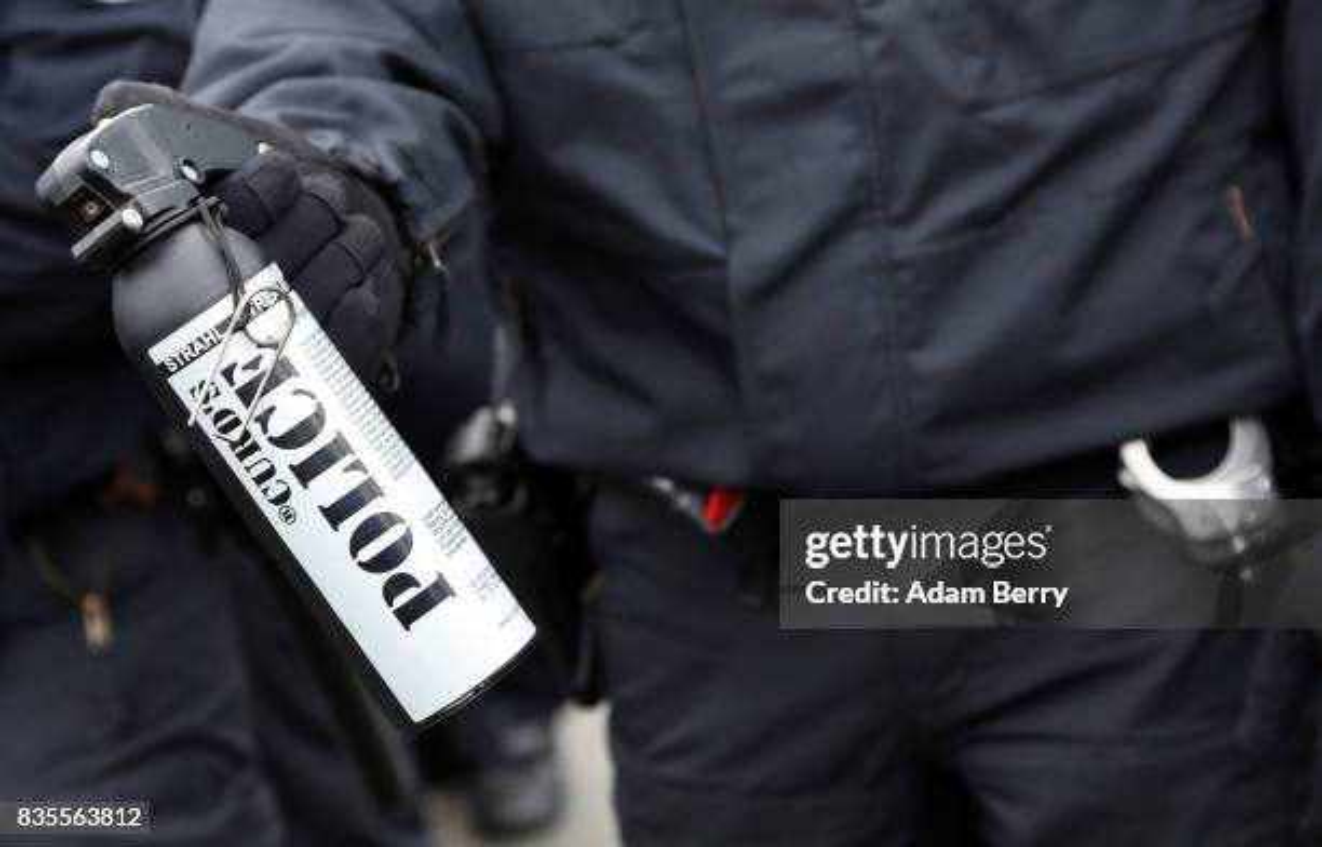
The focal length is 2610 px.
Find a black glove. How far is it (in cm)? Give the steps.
Pixel: (307, 227)
Opposite edges: (143, 83), (400, 329)
Apparent span = sqrt((400 - 143)^2 + (329 - 83)^2) = 356 px
Real span: about 13.8 cm
Depth = focal length * real span / apparent span = 2610 * 13.8 / 356 = 101.2 cm
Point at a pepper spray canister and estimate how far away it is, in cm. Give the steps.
Pixel: (286, 413)
Opposite edges: (91, 132), (471, 694)
Apparent span = sqrt((471 - 91)^2 + (694 - 132)^2) = 678 px
Real span: about 25.3 cm
Depth = focal length * real span / apparent span = 2610 * 25.3 / 678 = 97.4 cm
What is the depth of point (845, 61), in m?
1.133
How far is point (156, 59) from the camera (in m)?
1.435
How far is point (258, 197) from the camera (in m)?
0.989
